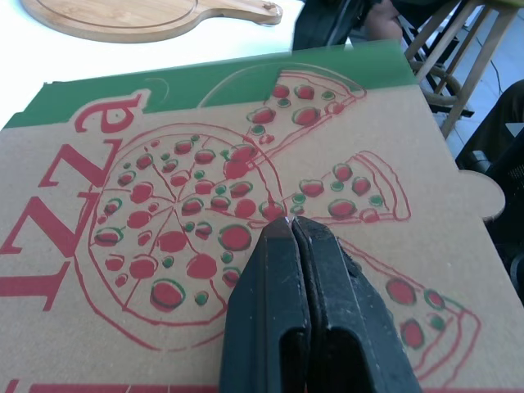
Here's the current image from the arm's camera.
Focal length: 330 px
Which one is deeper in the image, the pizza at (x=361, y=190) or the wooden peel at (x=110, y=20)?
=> wooden peel
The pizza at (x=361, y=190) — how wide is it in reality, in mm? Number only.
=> 37
